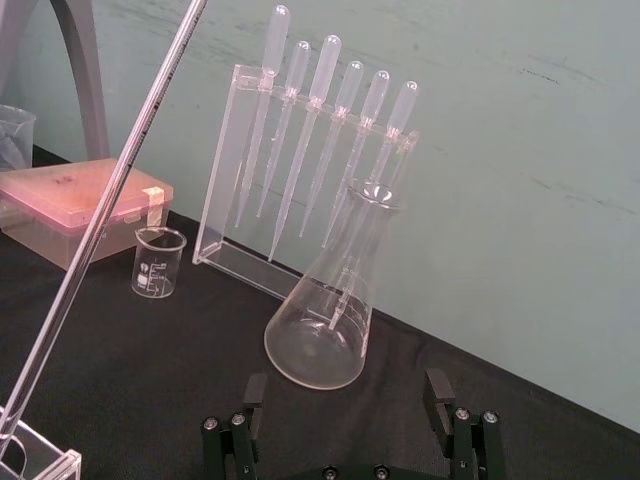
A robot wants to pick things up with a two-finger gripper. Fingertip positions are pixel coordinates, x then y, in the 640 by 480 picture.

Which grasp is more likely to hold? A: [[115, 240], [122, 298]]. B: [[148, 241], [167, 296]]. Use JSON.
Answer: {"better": "B", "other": "slips"}

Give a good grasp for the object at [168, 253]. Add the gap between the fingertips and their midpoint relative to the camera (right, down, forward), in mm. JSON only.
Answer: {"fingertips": [[117, 262], [193, 270]], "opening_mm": 61, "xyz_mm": [-143, 17, 336]}

